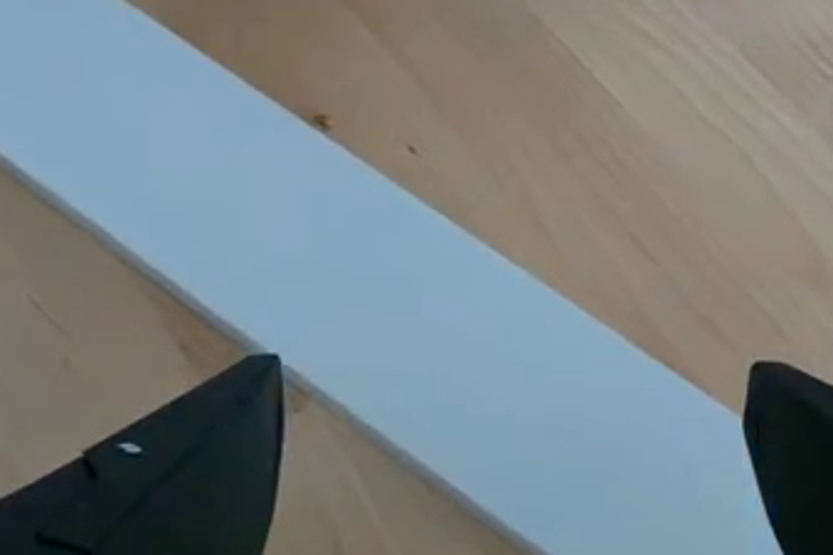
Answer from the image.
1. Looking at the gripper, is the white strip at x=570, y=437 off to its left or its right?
Right
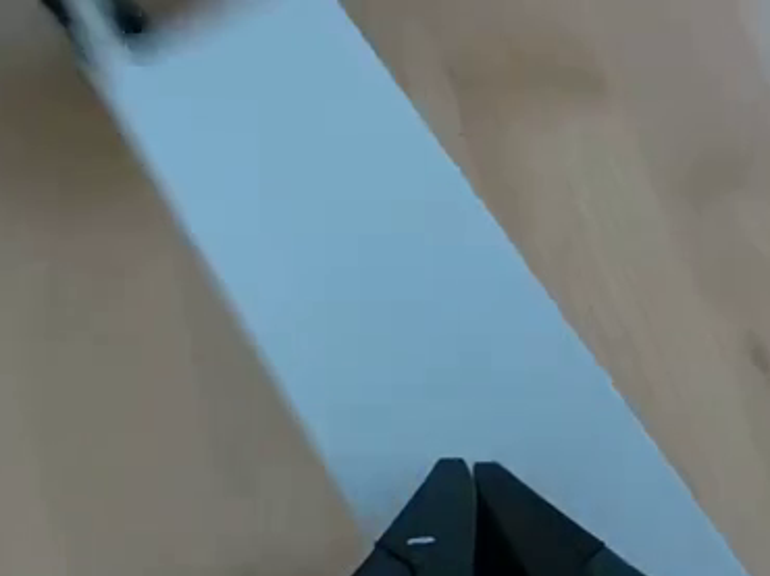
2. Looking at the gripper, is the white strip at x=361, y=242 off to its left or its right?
Left
